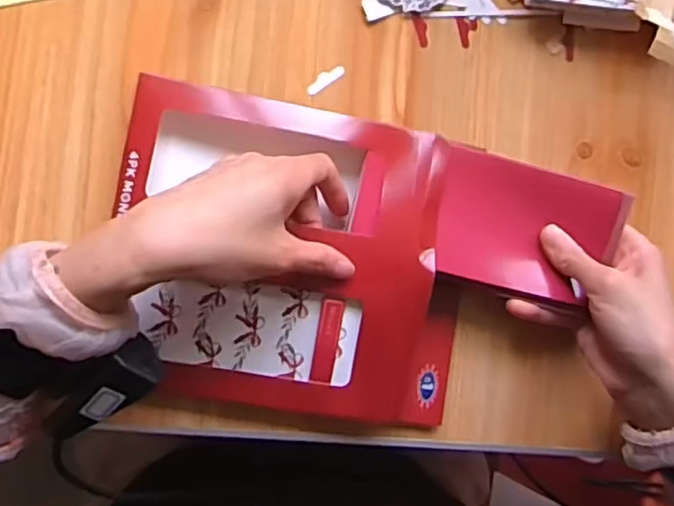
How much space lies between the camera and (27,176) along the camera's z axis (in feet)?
1.302

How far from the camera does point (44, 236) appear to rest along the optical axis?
0.397 metres

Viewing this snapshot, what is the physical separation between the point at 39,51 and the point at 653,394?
0.435 meters

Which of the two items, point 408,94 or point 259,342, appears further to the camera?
point 408,94

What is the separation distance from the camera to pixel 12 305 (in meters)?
0.293

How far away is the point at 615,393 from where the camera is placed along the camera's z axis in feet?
1.307

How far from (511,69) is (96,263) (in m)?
0.317

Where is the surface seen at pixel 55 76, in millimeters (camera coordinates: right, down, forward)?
(-179, -112, 401)

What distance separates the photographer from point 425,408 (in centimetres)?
42.9

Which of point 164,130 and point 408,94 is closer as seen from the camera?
point 164,130

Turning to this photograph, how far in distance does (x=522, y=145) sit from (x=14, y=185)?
0.343 metres

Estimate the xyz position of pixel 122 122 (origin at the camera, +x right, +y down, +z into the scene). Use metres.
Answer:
(-0.139, -0.085, 0.408)

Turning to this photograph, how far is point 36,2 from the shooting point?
401 millimetres

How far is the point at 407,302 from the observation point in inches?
15.73

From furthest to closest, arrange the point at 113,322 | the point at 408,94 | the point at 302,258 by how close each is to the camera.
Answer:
the point at 408,94
the point at 302,258
the point at 113,322

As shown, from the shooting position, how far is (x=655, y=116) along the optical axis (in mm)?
476

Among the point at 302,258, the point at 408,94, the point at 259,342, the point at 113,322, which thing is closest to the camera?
the point at 113,322

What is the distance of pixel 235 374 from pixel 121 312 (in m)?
0.095

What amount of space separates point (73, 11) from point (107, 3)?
0.022 metres

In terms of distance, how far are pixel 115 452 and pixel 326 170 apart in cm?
37.2

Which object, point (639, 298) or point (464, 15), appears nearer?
point (639, 298)

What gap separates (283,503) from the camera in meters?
0.507

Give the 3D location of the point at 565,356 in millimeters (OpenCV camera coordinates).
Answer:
(164, 75, 454)
